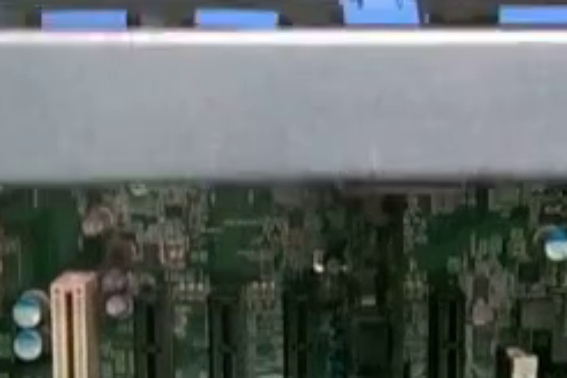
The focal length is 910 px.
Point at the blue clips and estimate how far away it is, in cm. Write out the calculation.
Location: (379, 3)
Endpoints: (339, 2), (416, 2)
Span in the image = 416 - 339 = 77 px
Physical span ~ 1.2 cm
Distance from the camera = focal length * physical span / span in the image = 910 * 1.2 / 77 = 14.2 cm
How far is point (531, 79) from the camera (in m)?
0.101
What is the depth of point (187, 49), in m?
0.099
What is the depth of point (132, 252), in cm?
25.1
